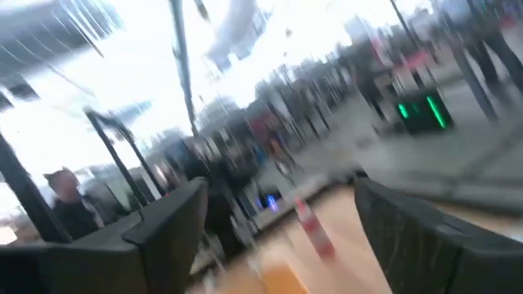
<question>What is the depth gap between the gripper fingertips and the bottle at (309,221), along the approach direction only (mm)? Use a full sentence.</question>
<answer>The forward distance from the fingertips along the tool axis to the bottle at (309,221) is 337 mm.</answer>
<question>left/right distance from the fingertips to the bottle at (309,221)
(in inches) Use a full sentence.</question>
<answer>To line the gripper up with the bottle at (309,221), it needs to move 3.2 in right.</answer>
